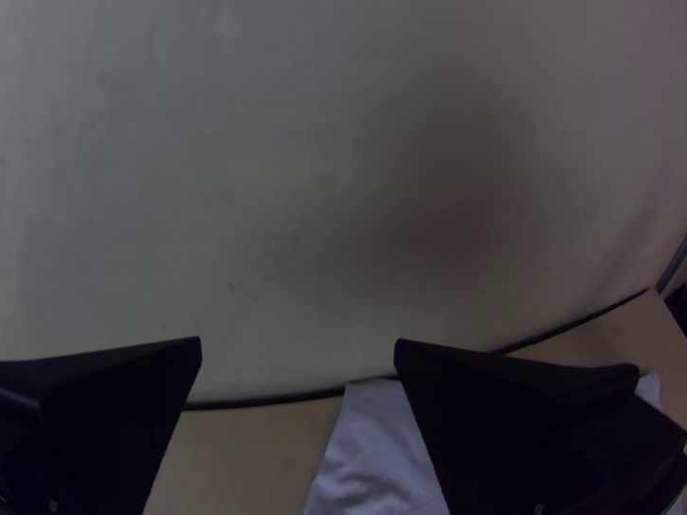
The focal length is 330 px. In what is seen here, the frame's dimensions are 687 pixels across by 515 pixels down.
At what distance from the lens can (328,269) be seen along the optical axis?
0.801 feet

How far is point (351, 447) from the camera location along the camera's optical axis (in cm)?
30.5

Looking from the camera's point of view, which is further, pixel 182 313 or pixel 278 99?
pixel 182 313

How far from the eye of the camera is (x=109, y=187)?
153mm

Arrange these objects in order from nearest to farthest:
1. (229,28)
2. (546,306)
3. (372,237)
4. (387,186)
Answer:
(229,28) → (387,186) → (372,237) → (546,306)

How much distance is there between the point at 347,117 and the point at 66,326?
0.283 m

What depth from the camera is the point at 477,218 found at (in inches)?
9.92

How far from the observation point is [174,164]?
160mm

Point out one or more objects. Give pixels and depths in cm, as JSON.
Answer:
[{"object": "shirt", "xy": [380, 452], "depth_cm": 30.4}]

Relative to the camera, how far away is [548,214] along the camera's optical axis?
0.271 metres

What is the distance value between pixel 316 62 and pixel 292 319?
0.200m

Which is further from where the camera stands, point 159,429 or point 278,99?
point 278,99

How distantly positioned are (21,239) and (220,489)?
0.288 metres

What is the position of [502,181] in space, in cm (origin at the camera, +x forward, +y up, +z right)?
(23.2, 5.8, 12.5)

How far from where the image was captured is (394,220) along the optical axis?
0.231 meters

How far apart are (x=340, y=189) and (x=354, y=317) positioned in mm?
131

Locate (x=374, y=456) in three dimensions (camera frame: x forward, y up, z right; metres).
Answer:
(0.300, -0.207, 0.039)

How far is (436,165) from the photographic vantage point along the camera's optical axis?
8.21 inches
